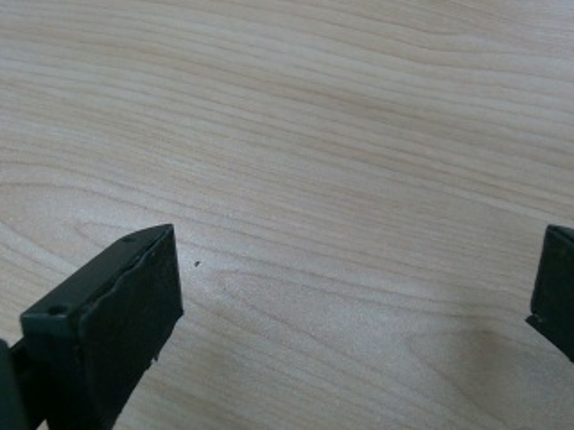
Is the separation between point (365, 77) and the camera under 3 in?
no
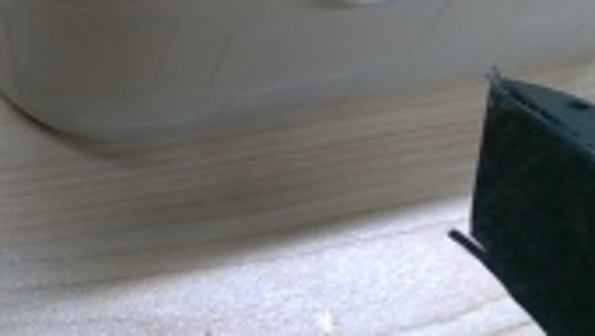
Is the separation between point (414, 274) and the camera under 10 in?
yes
